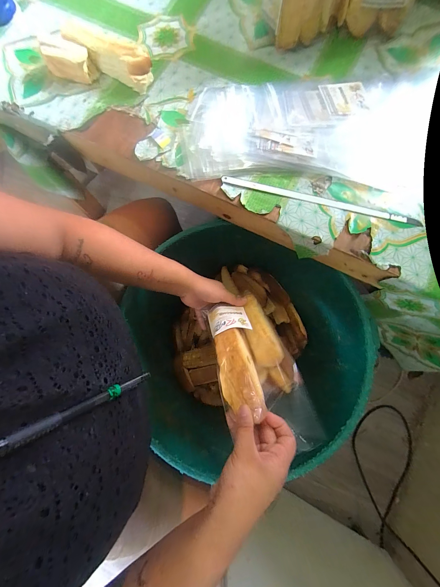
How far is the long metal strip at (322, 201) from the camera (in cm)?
36.4
